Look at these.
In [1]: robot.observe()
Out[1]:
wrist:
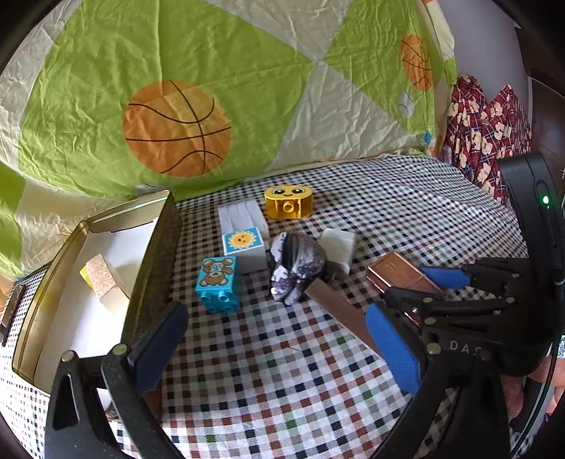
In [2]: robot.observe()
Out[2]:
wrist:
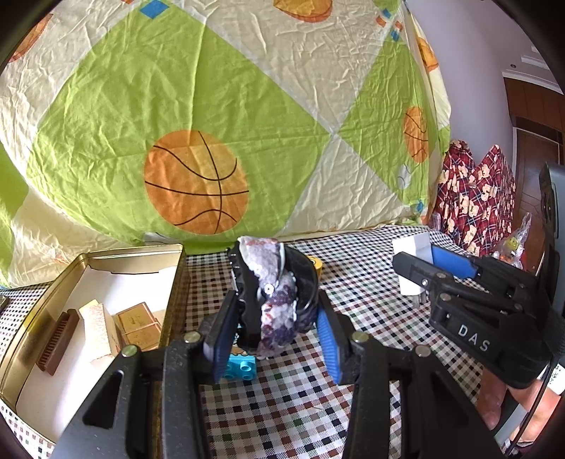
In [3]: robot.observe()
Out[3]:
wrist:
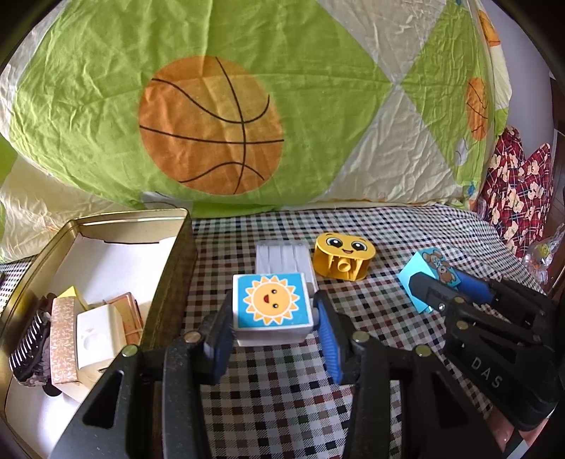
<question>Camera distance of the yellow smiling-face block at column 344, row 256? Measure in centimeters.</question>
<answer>19.4</answer>
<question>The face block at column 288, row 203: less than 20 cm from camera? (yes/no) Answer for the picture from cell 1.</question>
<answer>No.</answer>
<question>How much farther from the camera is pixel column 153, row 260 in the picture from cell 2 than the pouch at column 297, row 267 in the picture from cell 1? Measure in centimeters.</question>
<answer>12.2</answer>
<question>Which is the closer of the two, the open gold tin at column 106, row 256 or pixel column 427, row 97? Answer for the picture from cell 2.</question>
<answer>open gold tin at column 106, row 256</answer>
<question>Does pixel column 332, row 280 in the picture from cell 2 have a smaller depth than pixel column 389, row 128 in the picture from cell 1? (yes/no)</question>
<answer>Yes.</answer>
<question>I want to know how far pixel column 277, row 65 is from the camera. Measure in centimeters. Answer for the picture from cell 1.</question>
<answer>24.4</answer>
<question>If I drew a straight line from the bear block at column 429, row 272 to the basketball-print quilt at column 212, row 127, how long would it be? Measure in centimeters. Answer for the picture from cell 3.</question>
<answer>22.8</answer>
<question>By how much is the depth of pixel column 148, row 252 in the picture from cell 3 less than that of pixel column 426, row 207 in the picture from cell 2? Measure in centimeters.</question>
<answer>29.7</answer>
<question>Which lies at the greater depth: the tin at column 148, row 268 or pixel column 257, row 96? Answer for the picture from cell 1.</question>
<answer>pixel column 257, row 96</answer>
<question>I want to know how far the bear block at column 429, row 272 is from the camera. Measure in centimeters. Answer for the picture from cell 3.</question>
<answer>12.2</answer>
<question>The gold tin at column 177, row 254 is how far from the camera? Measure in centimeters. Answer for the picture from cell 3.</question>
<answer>16.1</answer>
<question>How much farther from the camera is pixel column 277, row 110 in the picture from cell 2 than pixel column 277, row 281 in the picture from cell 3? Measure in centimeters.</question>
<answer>18.0</answer>
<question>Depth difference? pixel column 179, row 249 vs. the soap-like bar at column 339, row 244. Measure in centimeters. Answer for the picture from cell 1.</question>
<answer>4.9</answer>
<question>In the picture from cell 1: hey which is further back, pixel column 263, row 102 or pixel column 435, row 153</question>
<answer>pixel column 435, row 153</answer>
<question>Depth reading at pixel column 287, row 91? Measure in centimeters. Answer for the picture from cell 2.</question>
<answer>28.1</answer>
